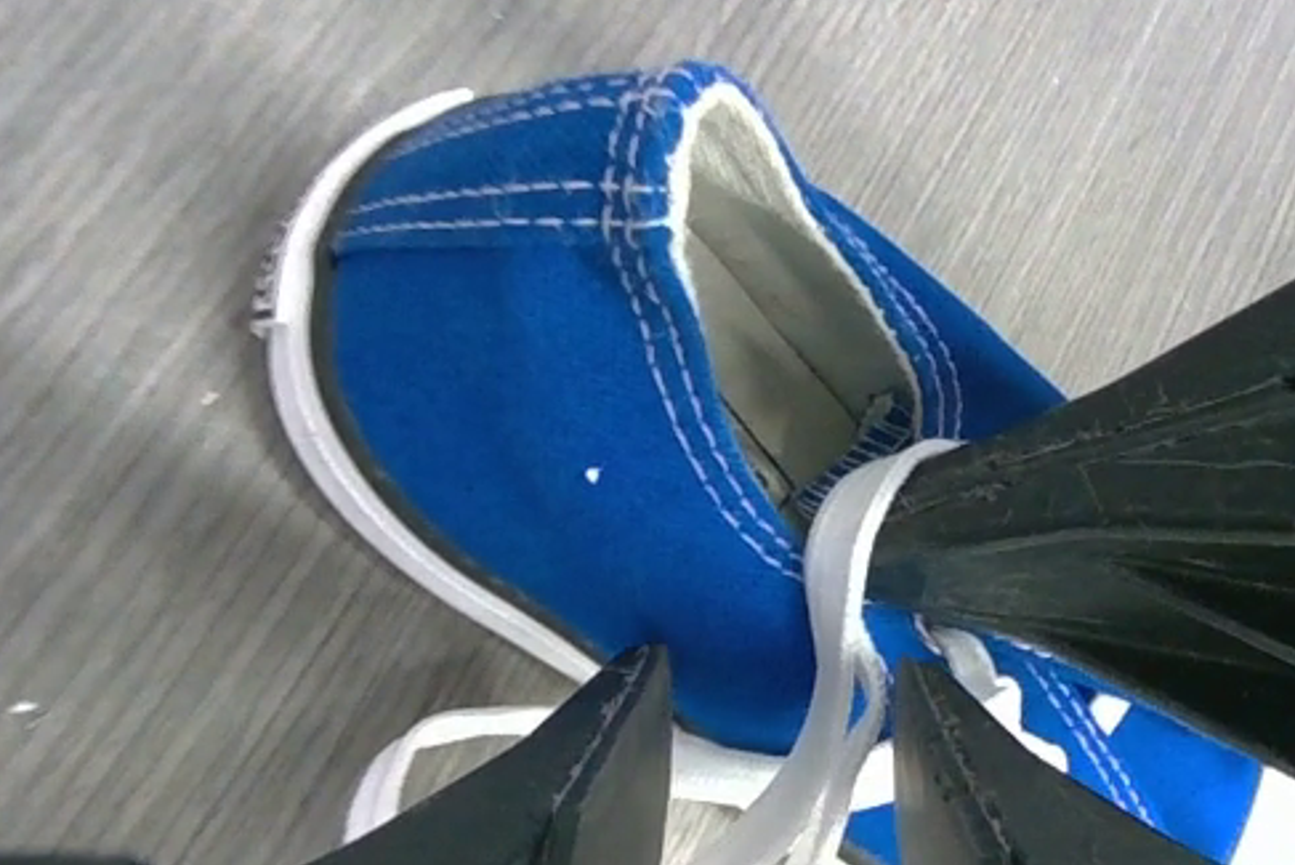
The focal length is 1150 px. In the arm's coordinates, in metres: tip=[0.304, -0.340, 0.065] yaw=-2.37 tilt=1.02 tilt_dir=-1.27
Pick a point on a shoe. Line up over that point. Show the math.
Shoe: pixel (626, 365)
Spot straight below the gripper: (770, 669)
Gap right in the picture ≈ -0.027 m
Gap up in the picture ≈ 0.036 m
Picture right, in the arm's axes = (cos(yaw), sin(yaw)) = (cos(-2.37), sin(-2.37)) = (-0.717, -0.697)
Picture up, in the arm's axes = (-sin(yaw), cos(yaw)) = (0.697, -0.717)
Move = gap right · picture right + gap up · picture up = -0.027 · (-0.717, -0.697) + 0.036 · (0.697, -0.717) = (0.044, -0.007) m
Target = tip + move = (0.304, -0.340) + (0.044, -0.007) = (0.348, -0.347) m
Distance to move = √(0.044² + (-0.007)²) = 0.045 m
Lined up already (within 0.02 m)? 0.045 ≥ 0.02, so no
